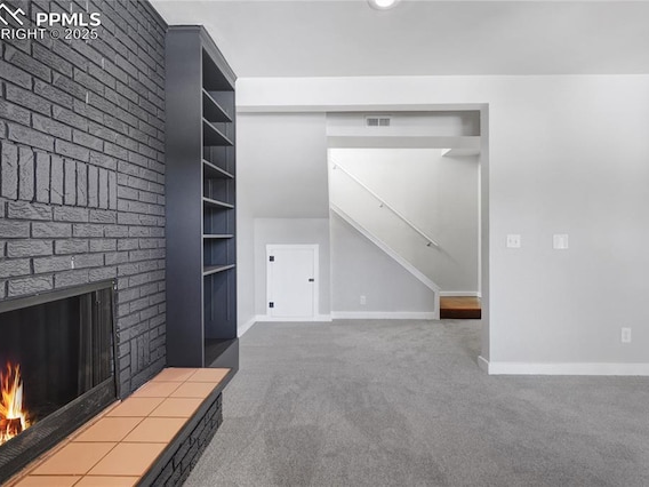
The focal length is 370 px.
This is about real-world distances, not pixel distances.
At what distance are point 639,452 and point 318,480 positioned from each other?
1747mm

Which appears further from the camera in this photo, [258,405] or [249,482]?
[258,405]

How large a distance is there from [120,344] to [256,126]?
2.67 meters

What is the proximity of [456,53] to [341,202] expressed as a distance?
362 centimetres

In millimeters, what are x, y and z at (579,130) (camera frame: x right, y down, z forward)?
(2174, -959, 3177)

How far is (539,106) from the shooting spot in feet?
10.4

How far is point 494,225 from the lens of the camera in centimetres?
319

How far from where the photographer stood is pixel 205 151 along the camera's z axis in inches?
118

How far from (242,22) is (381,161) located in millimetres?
4402

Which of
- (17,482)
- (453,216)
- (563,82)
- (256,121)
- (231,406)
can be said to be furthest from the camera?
(453,216)

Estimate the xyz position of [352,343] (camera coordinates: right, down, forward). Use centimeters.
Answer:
(31, 110, 411)

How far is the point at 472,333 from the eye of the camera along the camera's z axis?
4507 mm

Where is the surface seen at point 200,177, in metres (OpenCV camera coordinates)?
(-0.76, -0.40, 2.27)

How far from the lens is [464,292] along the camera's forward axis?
647cm

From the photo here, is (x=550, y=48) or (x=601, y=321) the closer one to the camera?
(x=550, y=48)

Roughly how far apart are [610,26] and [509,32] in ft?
2.05

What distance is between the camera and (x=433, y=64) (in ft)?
9.65

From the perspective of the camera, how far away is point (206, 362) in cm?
238

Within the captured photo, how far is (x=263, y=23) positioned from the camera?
92.0 inches

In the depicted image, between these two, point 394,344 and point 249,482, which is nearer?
point 249,482

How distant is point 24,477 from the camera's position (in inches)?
47.6

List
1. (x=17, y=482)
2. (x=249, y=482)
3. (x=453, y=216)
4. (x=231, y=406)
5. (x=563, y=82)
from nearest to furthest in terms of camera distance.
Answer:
(x=17, y=482) < (x=249, y=482) < (x=231, y=406) < (x=563, y=82) < (x=453, y=216)

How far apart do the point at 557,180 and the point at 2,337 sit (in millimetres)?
3712
